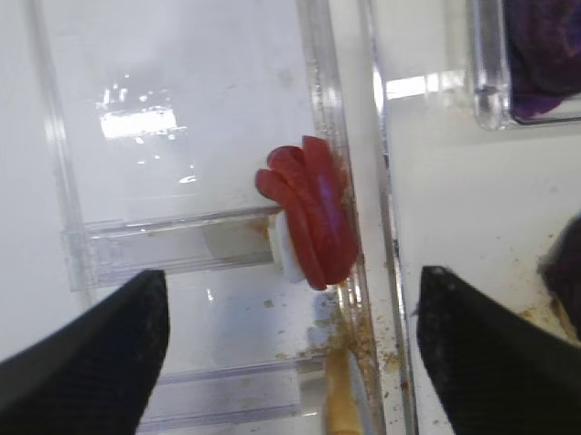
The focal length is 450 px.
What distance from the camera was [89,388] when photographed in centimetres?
7.8

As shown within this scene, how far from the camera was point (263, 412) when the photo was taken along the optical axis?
30.3cm

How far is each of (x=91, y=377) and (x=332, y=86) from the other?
9.09 inches

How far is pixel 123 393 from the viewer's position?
0.094 meters

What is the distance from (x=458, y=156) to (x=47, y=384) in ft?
0.857

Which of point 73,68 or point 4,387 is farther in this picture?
point 73,68

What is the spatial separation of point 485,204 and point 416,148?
56mm

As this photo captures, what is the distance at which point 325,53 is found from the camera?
0.272 metres

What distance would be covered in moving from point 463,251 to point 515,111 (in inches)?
3.55

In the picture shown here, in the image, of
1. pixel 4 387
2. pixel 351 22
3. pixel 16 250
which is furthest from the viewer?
pixel 16 250

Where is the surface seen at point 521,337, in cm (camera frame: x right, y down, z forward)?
(4.1, 2.1, 8.2)

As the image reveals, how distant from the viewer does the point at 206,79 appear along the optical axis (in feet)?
0.900

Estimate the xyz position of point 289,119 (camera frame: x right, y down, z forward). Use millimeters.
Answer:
(-1, -61, 277)

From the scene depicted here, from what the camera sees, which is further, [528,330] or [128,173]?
[128,173]

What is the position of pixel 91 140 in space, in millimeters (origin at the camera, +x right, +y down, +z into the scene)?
(-124, -48, 280)

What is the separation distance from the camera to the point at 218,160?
281 millimetres

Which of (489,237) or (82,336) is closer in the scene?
(82,336)

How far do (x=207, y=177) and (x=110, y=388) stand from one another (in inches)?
8.03

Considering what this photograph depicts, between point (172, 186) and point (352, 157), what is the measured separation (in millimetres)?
115

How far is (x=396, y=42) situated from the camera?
270 millimetres

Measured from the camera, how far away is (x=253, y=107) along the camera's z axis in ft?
0.906

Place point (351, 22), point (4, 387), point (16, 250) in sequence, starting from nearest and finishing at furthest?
point (4, 387), point (351, 22), point (16, 250)

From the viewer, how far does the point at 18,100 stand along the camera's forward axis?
27.6 centimetres
